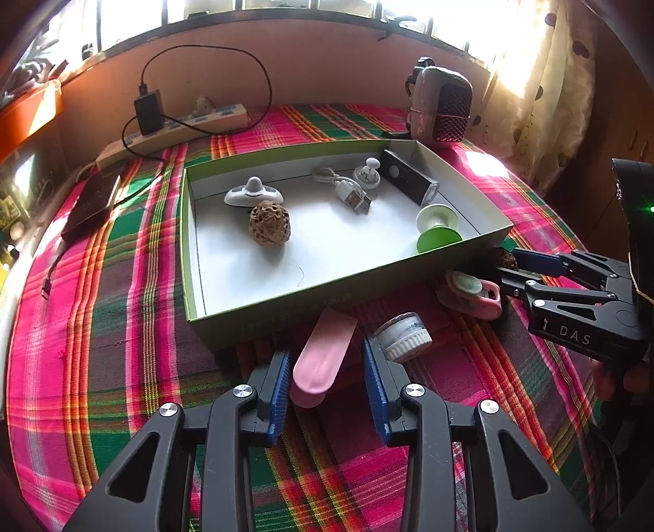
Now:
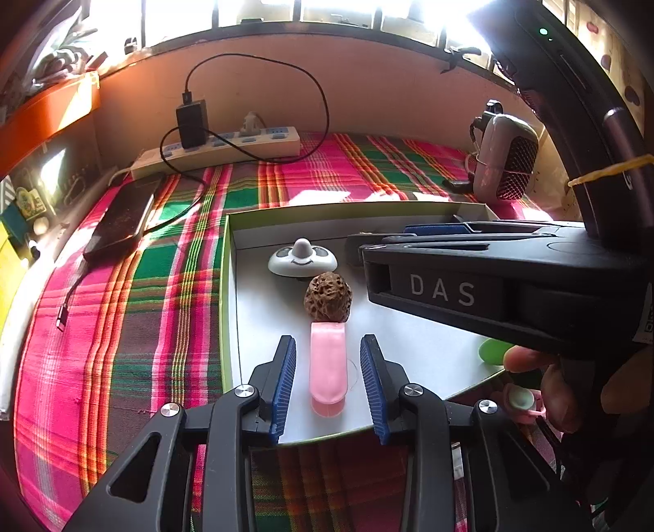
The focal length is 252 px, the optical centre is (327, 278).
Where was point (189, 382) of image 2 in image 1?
[159, 304]
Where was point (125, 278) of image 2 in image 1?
[101, 243]
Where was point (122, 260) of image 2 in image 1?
[97, 230]
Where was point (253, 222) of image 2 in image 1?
[207, 173]
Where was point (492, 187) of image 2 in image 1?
[428, 131]
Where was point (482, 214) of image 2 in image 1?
[415, 150]
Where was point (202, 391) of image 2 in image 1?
[170, 309]
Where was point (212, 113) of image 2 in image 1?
[166, 102]
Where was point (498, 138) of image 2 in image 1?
[428, 87]
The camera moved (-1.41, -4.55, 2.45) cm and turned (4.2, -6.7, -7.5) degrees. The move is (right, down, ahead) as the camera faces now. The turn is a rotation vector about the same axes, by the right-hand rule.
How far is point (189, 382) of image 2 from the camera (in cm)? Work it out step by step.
Same point in image 1: (159, 304)
Lens distortion: too large to triangulate
Depth by eye ≈ 12.1 cm
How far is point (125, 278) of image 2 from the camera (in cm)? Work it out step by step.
Same point in image 1: (101, 243)
Lens distortion: too large to triangulate
Depth by eye ≈ 16.2 cm
